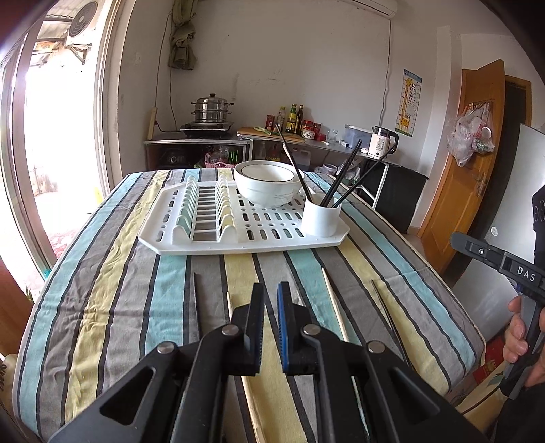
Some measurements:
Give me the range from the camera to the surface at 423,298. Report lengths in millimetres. Close to 279 mm.
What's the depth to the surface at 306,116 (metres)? Maybe 1.502 m.
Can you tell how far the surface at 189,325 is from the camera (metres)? It's 0.209 m away.
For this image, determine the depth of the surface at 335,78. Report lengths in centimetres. Its depth is about 131.3 cm.
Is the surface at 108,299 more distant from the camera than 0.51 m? no
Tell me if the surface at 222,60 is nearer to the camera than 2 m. yes
